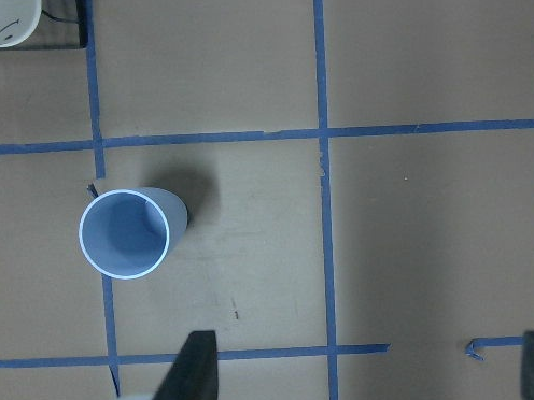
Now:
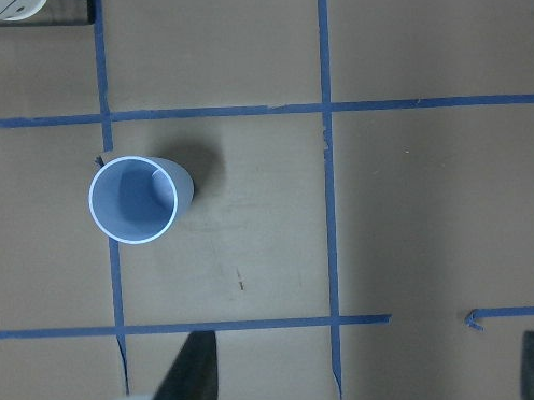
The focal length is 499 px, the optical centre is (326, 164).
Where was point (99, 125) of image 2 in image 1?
[91, 151]
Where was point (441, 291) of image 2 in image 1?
[441, 320]
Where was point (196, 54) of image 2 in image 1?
[190, 79]
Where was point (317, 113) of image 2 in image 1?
[313, 139]
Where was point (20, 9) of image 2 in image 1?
[9, 37]
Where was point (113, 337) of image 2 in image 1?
[106, 367]
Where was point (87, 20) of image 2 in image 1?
[79, 45]
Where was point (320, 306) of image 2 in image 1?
[317, 336]
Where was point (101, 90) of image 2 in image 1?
[93, 116]
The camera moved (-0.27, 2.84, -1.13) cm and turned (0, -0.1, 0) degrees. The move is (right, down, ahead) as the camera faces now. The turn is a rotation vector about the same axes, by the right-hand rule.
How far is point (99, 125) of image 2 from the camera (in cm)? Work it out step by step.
In image 1: (91, 151)
Lens distortion: small
Without the rotation = (91, 151) rotated by (0, 0.1, 0) degrees = (92, 151)
Disparity in y = 151 − 125 = 26 px
Pixels from centre = 151 − 164 = -13 px
Depth = (focal length × move down − pixels from centre × move ahead) ÷ disparity = (499 × 2.84 − (-13) × (-1.13)) ÷ 26 = (1417.16 − 14.69) ÷ 26 = 1402.47 ÷ 26 = 53.9 cm
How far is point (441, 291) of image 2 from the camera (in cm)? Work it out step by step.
In image 1: (441, 320)
Lens distortion: small
Without the rotation = (441, 320) rotated by (0, 0.1, 0) degrees = (442, 320)
Disparity in y = 320 − 291 = 29 px
Pixels from centre = 320 − 164 = 156 px
Depth = (focal length × move down − pixels from centre × move ahead) ÷ disparity = (499 × 2.84 − 156 × (-1.13)) ÷ 29 = (1417.16 − (-176.28)) ÷ 29 = 1593.44 ÷ 29 = 54.9 cm
